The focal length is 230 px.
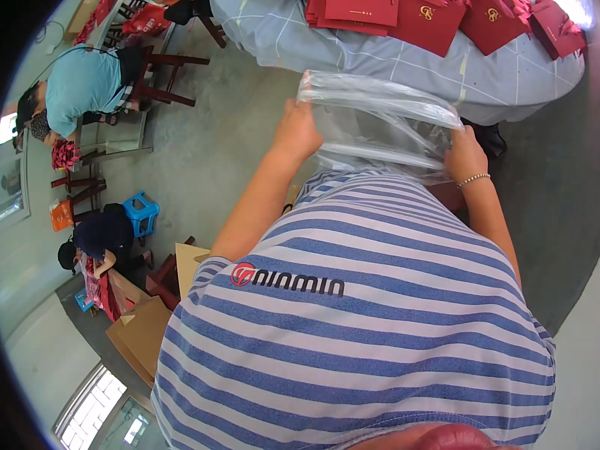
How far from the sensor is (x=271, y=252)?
6.45 inches

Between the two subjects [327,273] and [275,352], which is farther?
[327,273]

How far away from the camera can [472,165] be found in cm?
27.8

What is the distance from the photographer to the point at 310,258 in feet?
0.520

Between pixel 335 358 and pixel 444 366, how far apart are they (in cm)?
6.5

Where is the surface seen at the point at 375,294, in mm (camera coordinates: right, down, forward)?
(48, 45, 139)

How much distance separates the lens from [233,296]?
0.475 feet

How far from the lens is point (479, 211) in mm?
269

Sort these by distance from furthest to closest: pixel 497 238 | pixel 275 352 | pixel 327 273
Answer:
pixel 497 238
pixel 327 273
pixel 275 352

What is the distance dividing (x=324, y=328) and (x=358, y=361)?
2.8 cm

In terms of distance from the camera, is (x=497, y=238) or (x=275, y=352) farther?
(x=497, y=238)

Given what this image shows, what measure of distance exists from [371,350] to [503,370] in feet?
0.342

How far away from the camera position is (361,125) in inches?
16.13

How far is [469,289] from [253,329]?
6.27 inches

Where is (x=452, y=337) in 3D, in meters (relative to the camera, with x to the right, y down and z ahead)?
(0.093, 0.073, 0.109)

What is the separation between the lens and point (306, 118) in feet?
1.120

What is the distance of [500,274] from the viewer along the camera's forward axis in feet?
0.464

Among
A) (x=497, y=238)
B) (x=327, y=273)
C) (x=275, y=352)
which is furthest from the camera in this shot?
(x=497, y=238)

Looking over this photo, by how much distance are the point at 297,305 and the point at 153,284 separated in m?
1.459

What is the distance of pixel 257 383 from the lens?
105 mm

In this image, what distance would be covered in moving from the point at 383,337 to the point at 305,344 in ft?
0.155

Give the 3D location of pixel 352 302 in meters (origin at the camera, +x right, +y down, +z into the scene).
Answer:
(0.032, 0.049, 0.135)
